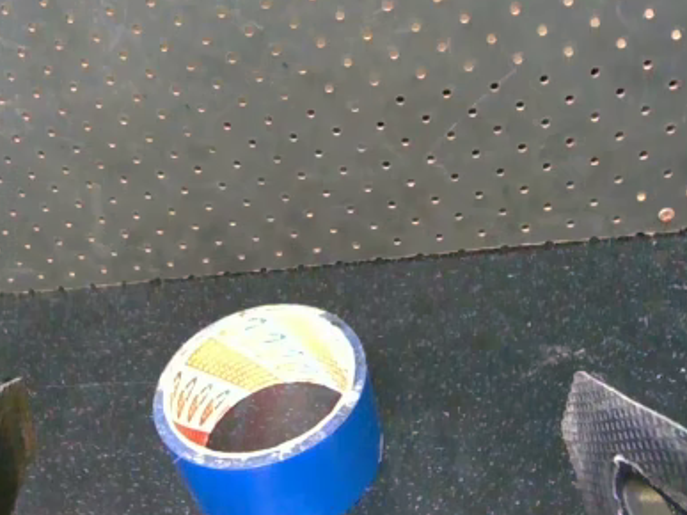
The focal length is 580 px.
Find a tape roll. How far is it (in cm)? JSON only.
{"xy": [263, 407], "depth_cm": 28.8}
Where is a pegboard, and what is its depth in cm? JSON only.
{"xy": [414, 68], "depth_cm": 31.8}
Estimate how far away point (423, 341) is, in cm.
31.0
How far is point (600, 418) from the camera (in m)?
0.088
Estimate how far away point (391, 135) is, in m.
0.338
